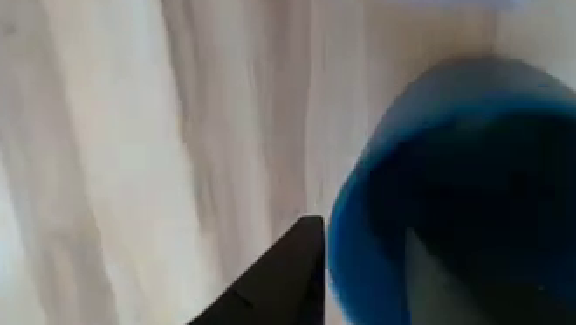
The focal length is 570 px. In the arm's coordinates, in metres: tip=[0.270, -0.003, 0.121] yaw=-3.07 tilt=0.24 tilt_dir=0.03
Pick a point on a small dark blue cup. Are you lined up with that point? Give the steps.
Small dark blue cup: pixel (536, 194)
Where the gripper would land: (415, 95)
Offset right in the picture ≈ 0.047 m
Offset up in the picture ≈ -0.030 m
Picture right, in the arm's axes = (cos(yaw), sin(yaw)) = (cos(-3.07), sin(-3.07)) = (-0.997, -0.072)
Picture up, in the arm's axes = (-sin(yaw), cos(yaw)) = (0.072, -0.997)
Move = offset right × picture right + offset up × picture up = 0.047 × (-0.997, -0.072) + (-0.030) × (0.072, -0.997) = (-0.049, 0.027) m
New position = tip + move = (0.270, -0.003) + (-0.049, 0.027) = (0.221, 0.024) m
Length of the move = √((-0.049)² + 0.027²) = 0.056 m
Lined up (within 0.02 m)? 0.056 ≥ 0.02, so no
